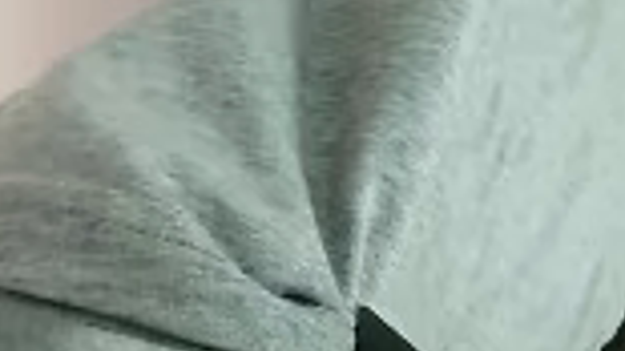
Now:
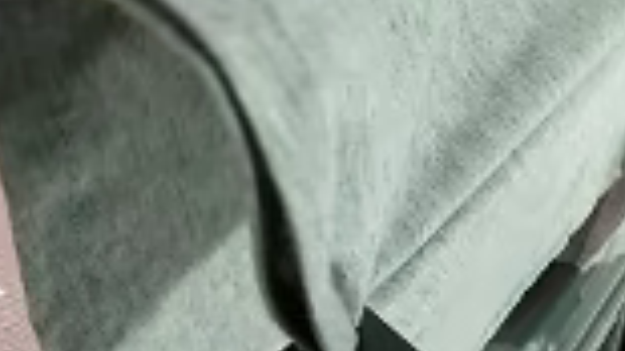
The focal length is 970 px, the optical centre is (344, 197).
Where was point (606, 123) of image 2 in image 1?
[612, 219]
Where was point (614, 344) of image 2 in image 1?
out of view
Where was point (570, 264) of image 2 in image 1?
out of view
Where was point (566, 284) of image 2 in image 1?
out of view
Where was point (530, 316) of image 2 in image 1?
out of view
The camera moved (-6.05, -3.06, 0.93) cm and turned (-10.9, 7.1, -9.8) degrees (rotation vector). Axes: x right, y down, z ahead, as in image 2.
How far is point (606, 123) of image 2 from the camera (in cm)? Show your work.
Match in image 1: (612, 219)
Lens distortion: small
With the camera's turn undone = (612, 219) rotated by (10.9, -7.1, 9.8) degrees = (497, 70)
Parallax in x = 497 - 606 = -109 px
Pixels from centre = 497 - 344 = 153 px
Depth = (focal length * move right - pixels from centre * move ahead) / parallax = (970 * (-6.05) - 153 * 0.93) / (-109) = (-5868.5 - 142.29) / (-109) = -6010.79 / (-109) = 55.1 cm
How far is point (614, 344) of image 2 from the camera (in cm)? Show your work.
Match in image 1: out of view, so can't triangulate
Estimated depth ~ 80.5 cm
